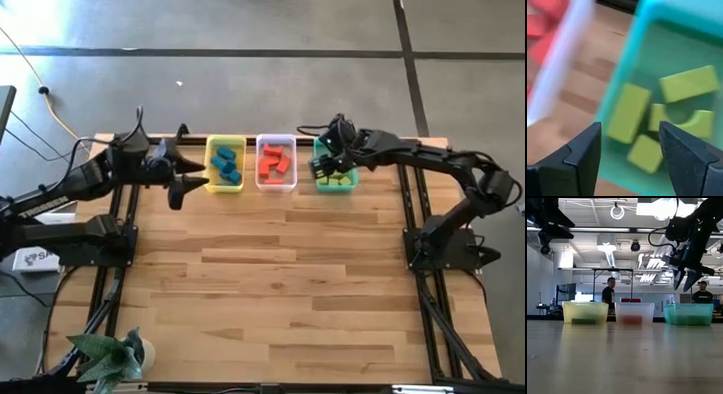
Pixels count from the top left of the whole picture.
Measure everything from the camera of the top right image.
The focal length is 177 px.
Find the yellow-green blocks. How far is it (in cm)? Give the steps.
Pixel: (685, 82)
Edges: (663, 91), (716, 76)
Span in pixels = sqrt((716 - 663)^2 + (91 - 76)^2) = 55 px
Real span: about 6.0 cm
Distance from the camera = focal length * real span / span in pixels = 177 * 6.0 / 55 = 19.3 cm
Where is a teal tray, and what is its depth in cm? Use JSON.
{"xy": [678, 44], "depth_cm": 22.4}
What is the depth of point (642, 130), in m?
0.217
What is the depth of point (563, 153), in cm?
6.6
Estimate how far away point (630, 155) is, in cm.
18.6
